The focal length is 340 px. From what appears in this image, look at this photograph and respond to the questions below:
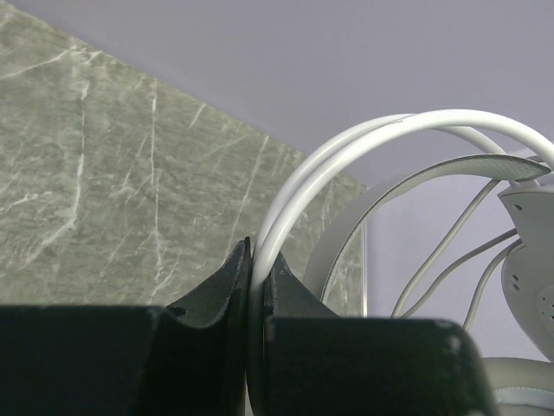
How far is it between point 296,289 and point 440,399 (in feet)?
0.205

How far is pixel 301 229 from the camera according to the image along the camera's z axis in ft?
2.359

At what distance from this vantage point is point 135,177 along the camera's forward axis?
1.641 ft

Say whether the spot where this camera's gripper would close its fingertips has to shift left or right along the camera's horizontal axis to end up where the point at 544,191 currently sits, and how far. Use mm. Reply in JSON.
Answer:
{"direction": "right", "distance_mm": 132}

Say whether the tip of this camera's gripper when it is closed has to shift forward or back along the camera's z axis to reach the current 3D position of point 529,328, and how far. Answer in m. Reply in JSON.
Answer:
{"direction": "forward", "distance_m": 0.056}

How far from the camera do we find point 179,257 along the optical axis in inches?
20.64

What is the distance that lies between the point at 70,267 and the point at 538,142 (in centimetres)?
47.6

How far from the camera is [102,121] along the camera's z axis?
0.483m

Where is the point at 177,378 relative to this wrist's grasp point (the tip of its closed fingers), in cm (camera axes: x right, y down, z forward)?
(-0.6, 0.2, -11.0)

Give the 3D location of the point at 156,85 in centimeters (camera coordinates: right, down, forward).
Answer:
(-19.6, -20.4, 55.1)

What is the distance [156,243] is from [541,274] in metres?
0.454

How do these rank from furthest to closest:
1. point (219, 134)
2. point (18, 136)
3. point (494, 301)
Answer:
1. point (494, 301)
2. point (219, 134)
3. point (18, 136)

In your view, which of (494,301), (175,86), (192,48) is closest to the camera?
(192,48)

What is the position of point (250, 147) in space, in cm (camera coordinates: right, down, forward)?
(-4.9, -12.2, 66.3)

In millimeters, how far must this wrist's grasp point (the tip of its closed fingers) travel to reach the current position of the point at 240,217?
470

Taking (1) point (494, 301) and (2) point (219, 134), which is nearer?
(2) point (219, 134)

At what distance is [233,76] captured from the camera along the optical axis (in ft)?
1.800

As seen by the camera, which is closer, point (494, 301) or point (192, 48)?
point (192, 48)

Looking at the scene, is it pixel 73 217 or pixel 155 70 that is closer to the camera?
pixel 73 217

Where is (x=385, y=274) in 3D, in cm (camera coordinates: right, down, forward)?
(28.1, 16.4, 86.5)

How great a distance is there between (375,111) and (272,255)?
1.859 ft

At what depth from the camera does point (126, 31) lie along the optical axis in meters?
0.473

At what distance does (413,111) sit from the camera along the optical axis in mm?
603

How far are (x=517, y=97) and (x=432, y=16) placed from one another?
0.243 metres

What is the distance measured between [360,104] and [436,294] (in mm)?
460

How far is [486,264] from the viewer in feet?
2.288

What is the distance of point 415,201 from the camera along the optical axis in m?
0.853
